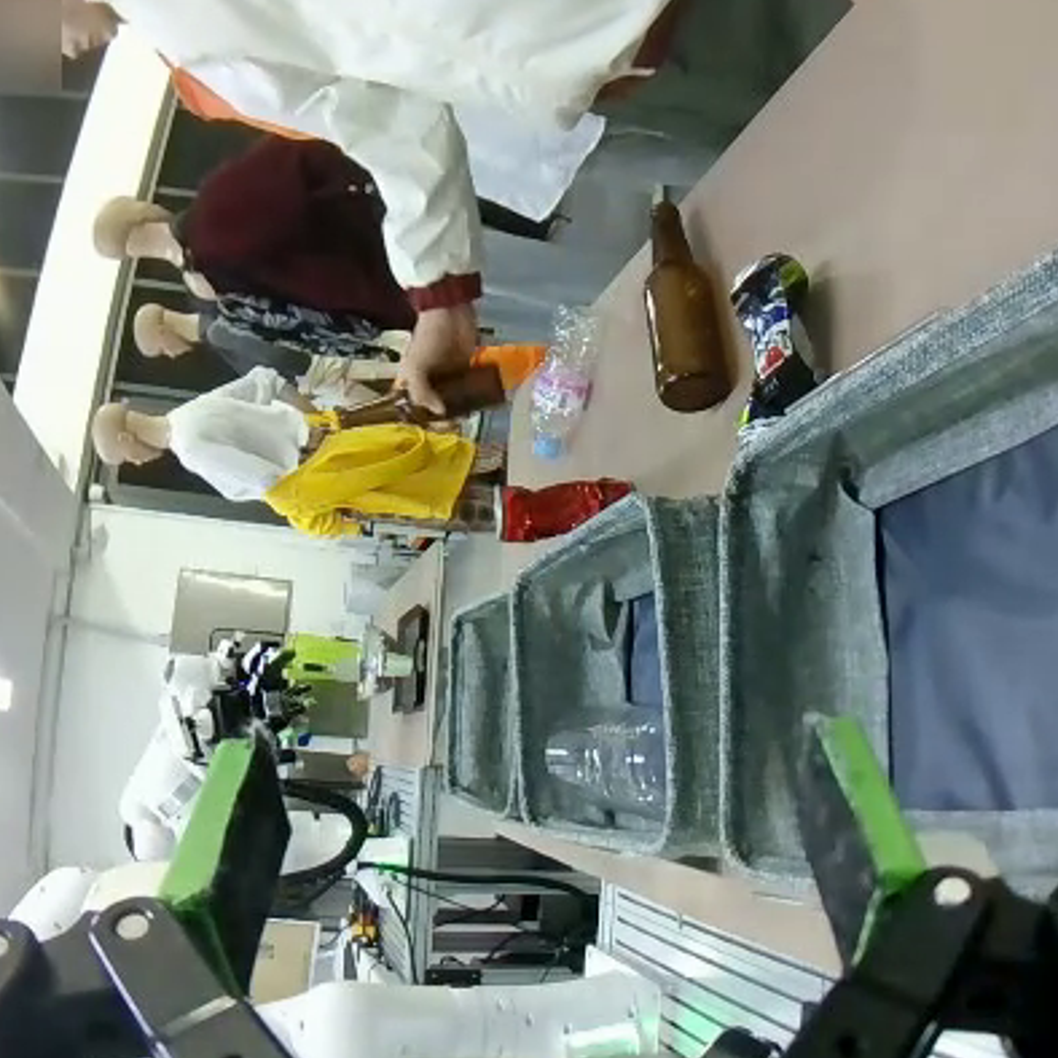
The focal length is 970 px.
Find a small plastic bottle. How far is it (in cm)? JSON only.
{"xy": [562, 379], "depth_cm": 102.3}
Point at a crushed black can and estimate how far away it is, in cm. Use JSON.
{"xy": [772, 288], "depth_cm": 58.0}
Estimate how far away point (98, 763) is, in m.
5.02
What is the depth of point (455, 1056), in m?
0.92
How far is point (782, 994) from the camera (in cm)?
76.1
